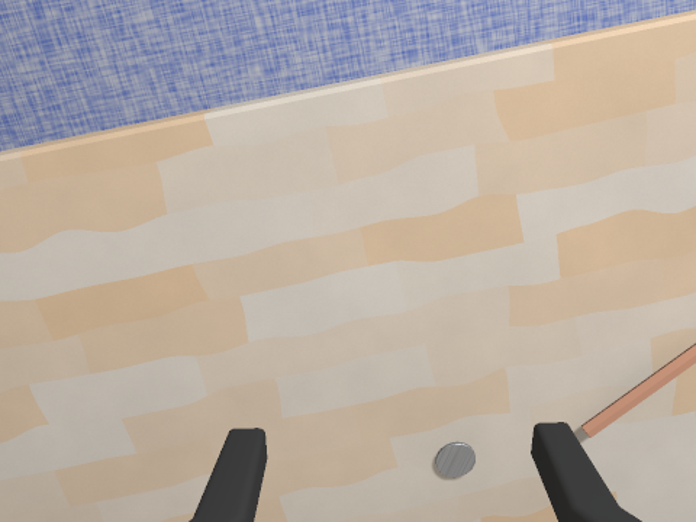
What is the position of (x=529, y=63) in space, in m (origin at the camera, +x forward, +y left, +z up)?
(0.243, -0.073, 0.080)

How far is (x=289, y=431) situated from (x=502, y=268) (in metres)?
0.127

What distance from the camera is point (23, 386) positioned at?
0.284 m

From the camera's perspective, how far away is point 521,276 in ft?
0.900

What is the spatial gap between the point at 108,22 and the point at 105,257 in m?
0.914

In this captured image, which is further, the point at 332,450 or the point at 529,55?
the point at 332,450

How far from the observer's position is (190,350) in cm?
28.1

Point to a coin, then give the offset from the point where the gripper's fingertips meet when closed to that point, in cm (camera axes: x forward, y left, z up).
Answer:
[456, 458], offset (14.4, -4.0, -5.1)

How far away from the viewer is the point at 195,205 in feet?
0.849

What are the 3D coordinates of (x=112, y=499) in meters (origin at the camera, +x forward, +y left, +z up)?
(0.306, 0.114, -0.116)

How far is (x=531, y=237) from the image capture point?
268 mm

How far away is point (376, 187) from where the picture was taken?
0.259m

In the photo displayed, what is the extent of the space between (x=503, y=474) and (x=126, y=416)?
0.612 feet

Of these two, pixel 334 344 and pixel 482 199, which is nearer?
pixel 482 199

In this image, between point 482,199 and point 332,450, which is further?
point 332,450

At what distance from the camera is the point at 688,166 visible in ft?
0.852

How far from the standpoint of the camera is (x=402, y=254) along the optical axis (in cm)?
26.9
